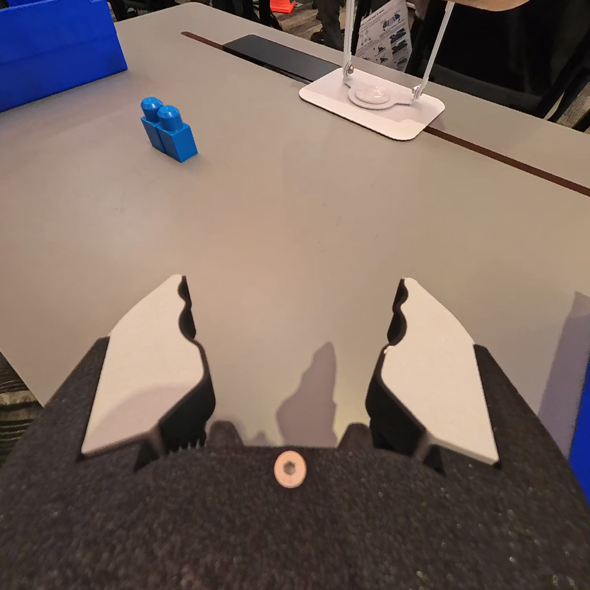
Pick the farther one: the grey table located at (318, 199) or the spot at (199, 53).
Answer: the spot at (199, 53)
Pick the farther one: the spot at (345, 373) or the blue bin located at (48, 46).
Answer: the blue bin located at (48, 46)
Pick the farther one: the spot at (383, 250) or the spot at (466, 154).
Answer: the spot at (466, 154)
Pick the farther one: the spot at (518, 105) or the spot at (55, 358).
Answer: the spot at (518, 105)
